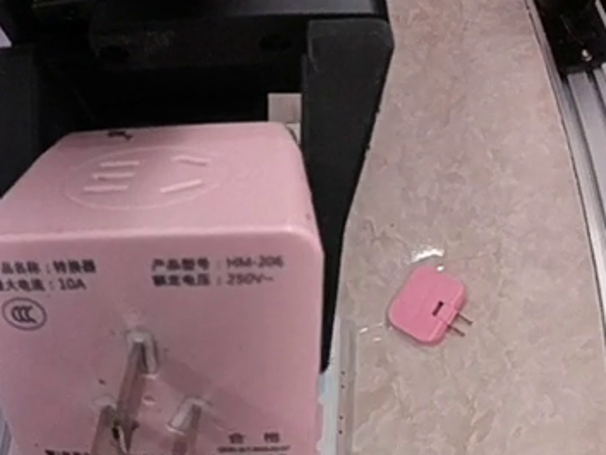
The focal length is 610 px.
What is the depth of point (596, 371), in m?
0.426
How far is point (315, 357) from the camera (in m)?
0.100
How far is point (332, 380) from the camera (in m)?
0.526
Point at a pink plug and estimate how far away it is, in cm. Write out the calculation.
Pixel: (424, 311)
Opposite edges: (417, 340), (449, 275)
Apparent size = sqrt((449 - 417)**2 + (340 - 275)**2) = 72 px
Real size ~ 6.6 cm
Distance from the camera = focal length * real size / apparent size = 610 * 6.6 / 72 = 55.9 cm
